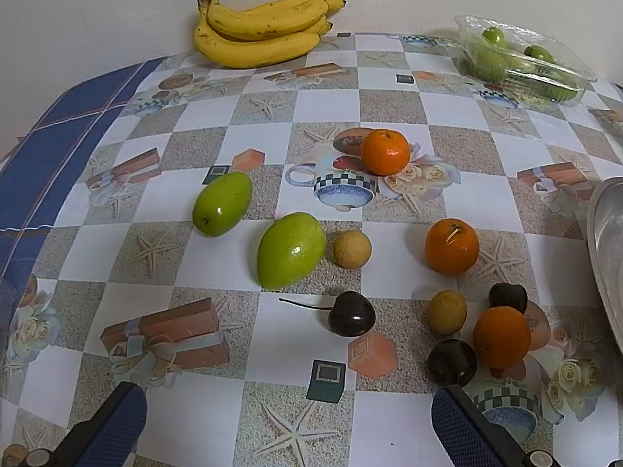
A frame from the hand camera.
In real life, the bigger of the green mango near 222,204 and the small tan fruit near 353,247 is the green mango.
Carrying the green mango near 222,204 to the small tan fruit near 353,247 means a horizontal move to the right in the frame.
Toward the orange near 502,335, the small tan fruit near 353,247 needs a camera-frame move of 3.0 in to the right, 2.0 in down and 2.1 in back.
